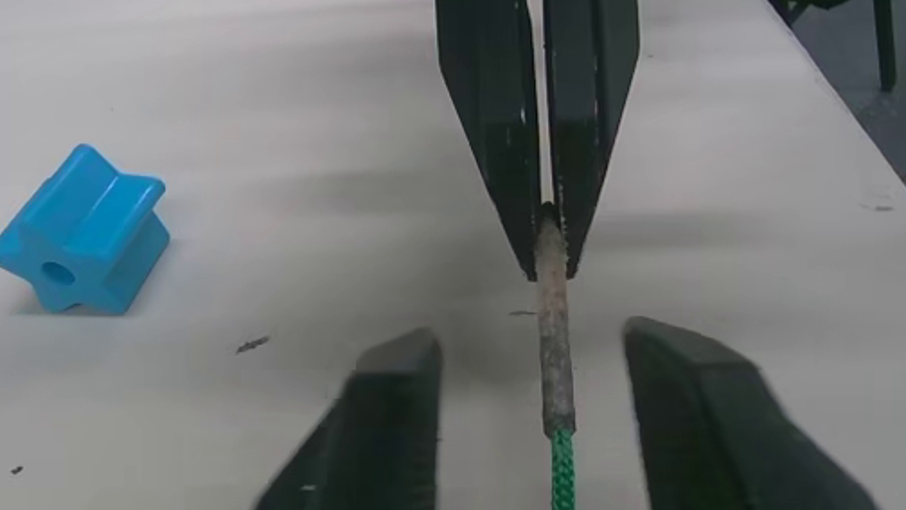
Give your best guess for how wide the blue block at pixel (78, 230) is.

approximately 3.9 cm

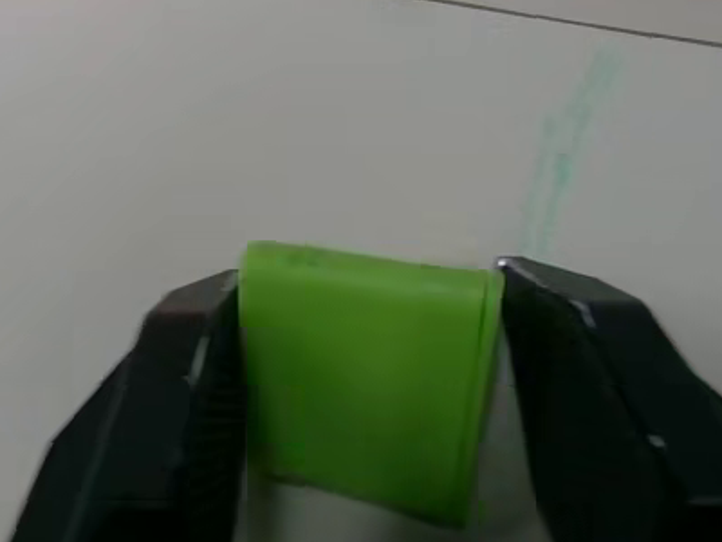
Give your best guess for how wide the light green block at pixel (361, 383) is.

approximately 2.9 cm

